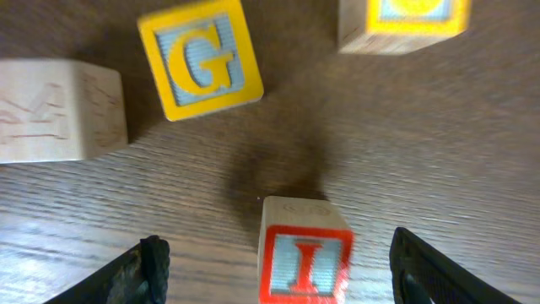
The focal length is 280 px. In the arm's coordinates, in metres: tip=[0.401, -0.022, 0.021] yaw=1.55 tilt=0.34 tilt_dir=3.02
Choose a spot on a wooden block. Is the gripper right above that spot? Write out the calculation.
Wooden block: pixel (306, 236)
Spot straight below the gripper: (267, 249)
Offset right in the picture ≈ 0.013 m
Offset up in the picture ≈ 0.006 m
Picture right, in the arm's axes = (cos(yaw), sin(yaw)) = (cos(1.55), sin(1.55)) = (0.021, 1.000)
Picture up, in the arm's axes = (-sin(yaw), cos(yaw)) = (-1.000, 0.021)
Move = offset right * picture right + offset up * picture up = 0.013 * (0.021, 1.000) + 0.006 * (-1.000, 0.021) = (-0.006, 0.013) m
Target = tip + move = (0.401, -0.022) + (-0.006, 0.013) = (0.395, -0.009) m
Distance to move = sqrt((-0.006)^2 + 0.013^2) = 0.014 m
Lined up (within 0.02 m)? 0.014 < 0.02, so yes
